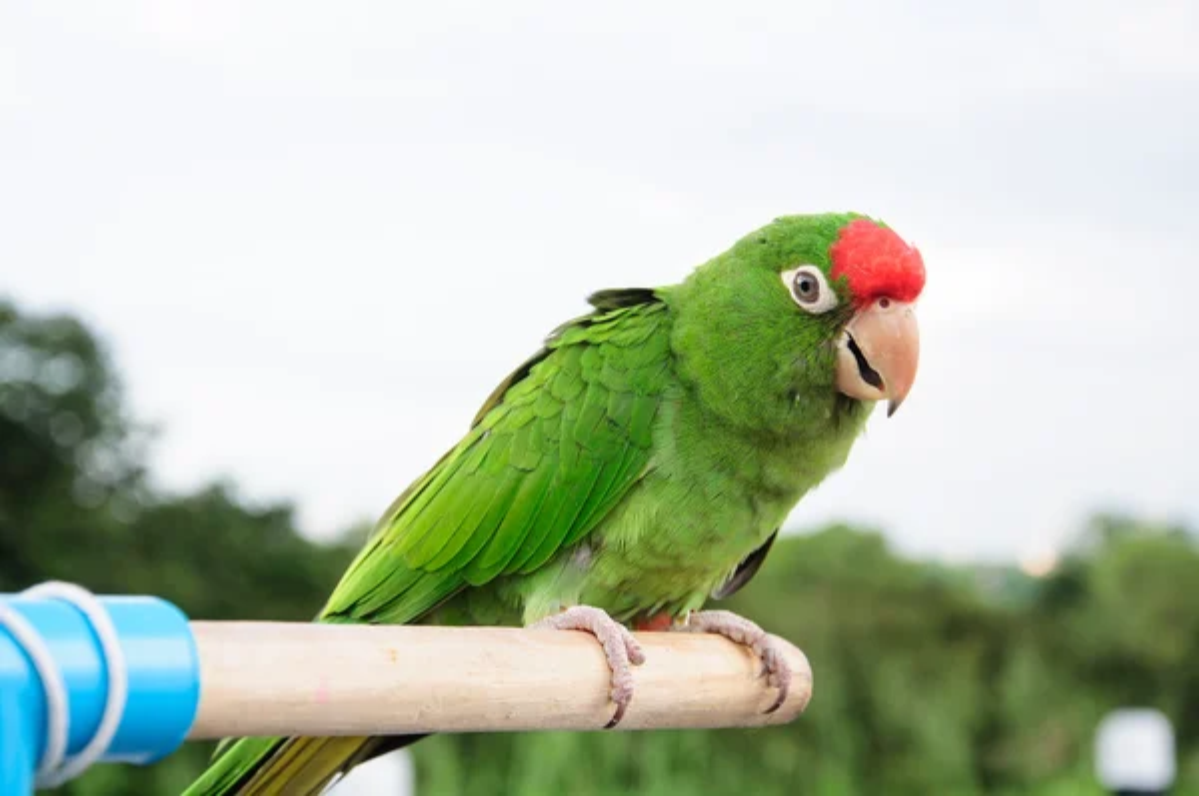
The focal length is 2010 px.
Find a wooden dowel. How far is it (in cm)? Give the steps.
Position in the image: (466, 683)
Edges: (202, 677), (808, 683)
Span in pixels = sqrt((808 - 202)^2 + (683 - 677)^2) = 606 px
Real span: about 18.0 cm
Distance = focal length * real span / span in pixels = 2010 * 18.0 / 606 = 59.7 cm
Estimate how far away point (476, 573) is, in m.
0.772
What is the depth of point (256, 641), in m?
0.540
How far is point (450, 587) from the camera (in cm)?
77.7
